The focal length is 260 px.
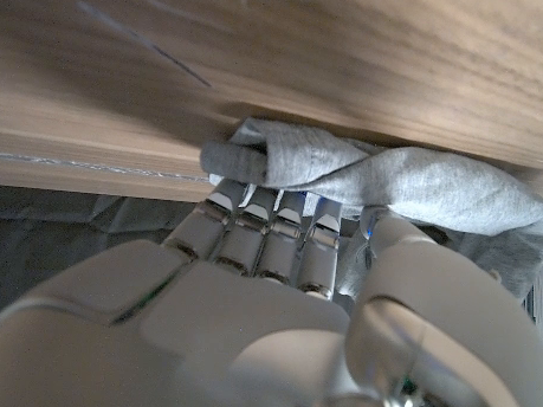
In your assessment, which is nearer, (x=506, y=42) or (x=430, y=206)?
(x=506, y=42)

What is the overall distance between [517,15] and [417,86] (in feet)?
0.102

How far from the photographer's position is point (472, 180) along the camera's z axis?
0.408 feet

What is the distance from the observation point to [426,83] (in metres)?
0.089

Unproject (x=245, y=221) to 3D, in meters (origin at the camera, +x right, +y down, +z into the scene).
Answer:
(-0.010, 0.007, 0.111)

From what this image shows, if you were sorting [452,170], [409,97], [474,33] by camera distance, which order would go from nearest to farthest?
[474,33] → [409,97] → [452,170]

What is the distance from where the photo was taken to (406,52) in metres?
0.077

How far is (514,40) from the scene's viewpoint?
0.227ft

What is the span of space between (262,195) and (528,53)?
10.1 cm

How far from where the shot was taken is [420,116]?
0.109 meters

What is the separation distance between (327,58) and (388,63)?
2.0 cm

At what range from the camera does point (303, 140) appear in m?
0.107

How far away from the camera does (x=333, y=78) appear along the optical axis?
0.300 ft

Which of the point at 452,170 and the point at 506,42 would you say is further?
the point at 452,170

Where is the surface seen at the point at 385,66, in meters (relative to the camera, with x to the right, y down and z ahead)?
(0.037, -0.041, 0.083)

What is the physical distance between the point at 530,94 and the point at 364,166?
6.4 centimetres

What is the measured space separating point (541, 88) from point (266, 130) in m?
0.101

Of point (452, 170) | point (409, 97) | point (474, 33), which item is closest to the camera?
point (474, 33)

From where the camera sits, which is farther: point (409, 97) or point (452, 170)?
point (452, 170)

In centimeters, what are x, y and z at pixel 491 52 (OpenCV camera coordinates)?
(6.6, -4.2, 7.4)

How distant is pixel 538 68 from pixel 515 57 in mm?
12

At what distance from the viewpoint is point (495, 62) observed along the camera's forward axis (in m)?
0.077

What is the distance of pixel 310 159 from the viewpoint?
0.107m
